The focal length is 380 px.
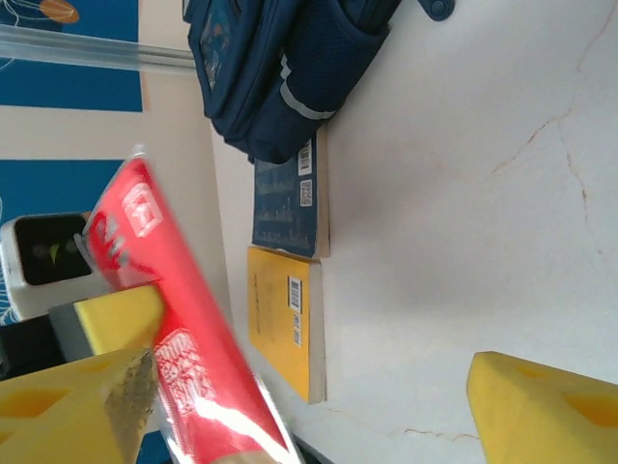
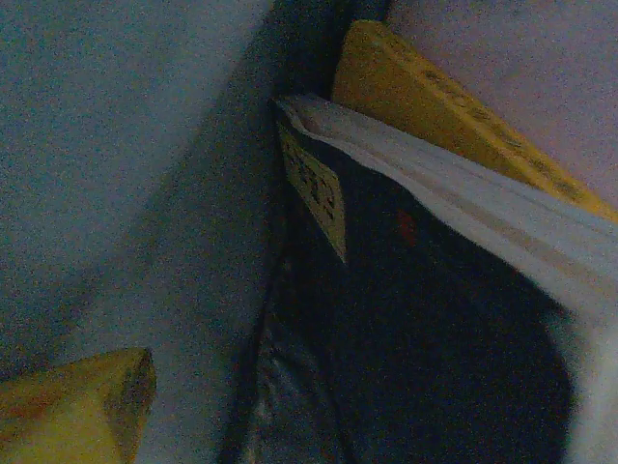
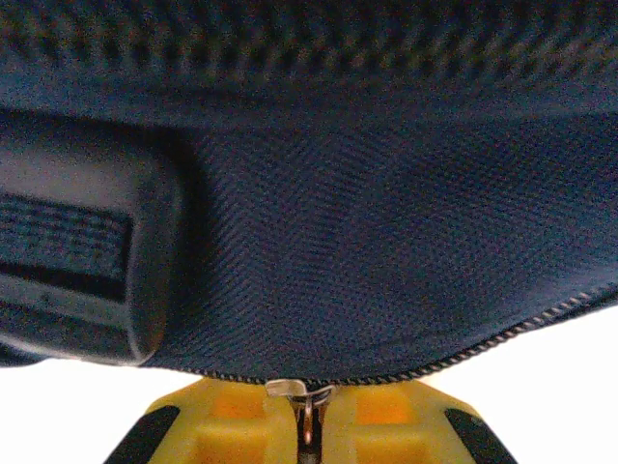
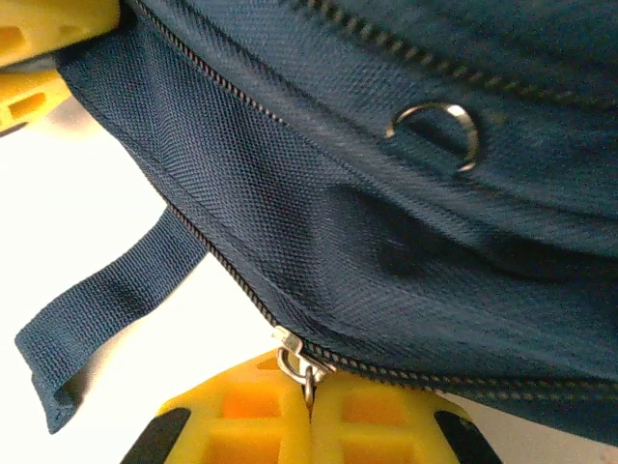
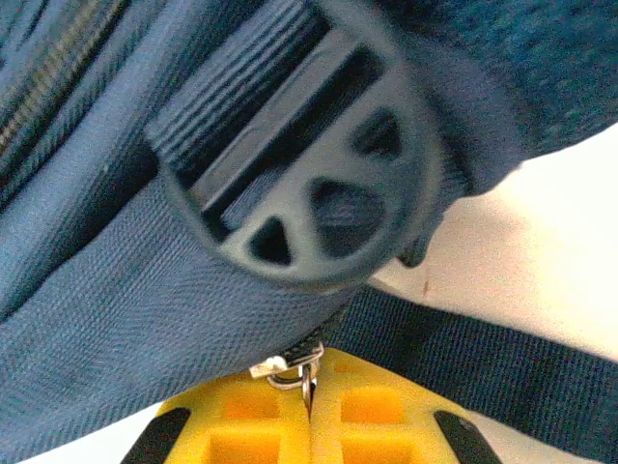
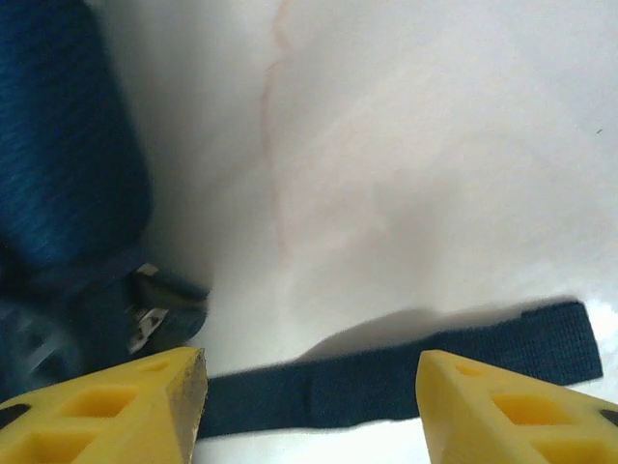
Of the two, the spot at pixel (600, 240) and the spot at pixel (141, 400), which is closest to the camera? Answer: The spot at pixel (141, 400)
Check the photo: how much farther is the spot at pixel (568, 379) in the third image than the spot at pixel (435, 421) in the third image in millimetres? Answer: 38 mm
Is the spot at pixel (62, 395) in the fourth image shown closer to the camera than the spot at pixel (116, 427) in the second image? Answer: No
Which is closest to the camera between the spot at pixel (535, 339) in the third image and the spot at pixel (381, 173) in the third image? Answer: The spot at pixel (381, 173) in the third image
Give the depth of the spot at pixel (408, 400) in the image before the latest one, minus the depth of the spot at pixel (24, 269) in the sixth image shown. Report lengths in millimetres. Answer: -33 mm
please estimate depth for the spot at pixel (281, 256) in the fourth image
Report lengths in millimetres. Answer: 75 mm
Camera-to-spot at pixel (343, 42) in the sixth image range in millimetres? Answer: 130 mm
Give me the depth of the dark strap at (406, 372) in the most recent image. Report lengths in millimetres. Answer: 132 mm
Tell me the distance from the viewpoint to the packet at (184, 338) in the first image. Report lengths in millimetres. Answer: 173 mm
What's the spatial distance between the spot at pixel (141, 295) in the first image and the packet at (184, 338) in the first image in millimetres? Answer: 30 mm
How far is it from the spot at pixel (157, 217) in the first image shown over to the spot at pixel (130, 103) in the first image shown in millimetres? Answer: 757 mm
